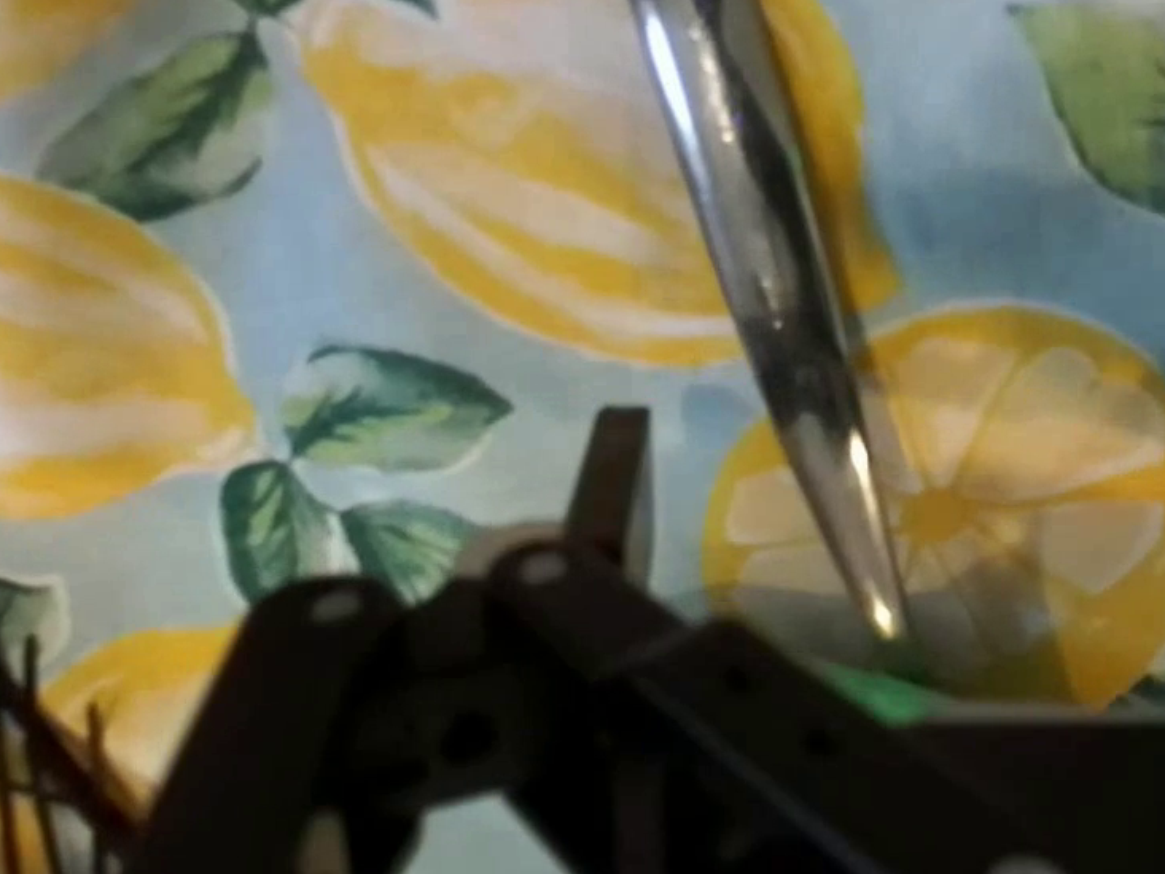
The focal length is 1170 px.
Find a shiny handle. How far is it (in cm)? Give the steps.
Location: (701, 19)
Edges: (713, 261), (817, 226)
Apparent size = √((817 - 713)² + (261 - 226)²) = 110 px
Actual size ≈ 1.5 cm
Distance from the camera = focal length · actual size / apparent size = 1170 · 1.5 / 110 = 16.0 cm
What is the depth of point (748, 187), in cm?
15.8
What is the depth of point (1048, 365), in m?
0.17
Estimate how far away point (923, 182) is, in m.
0.16
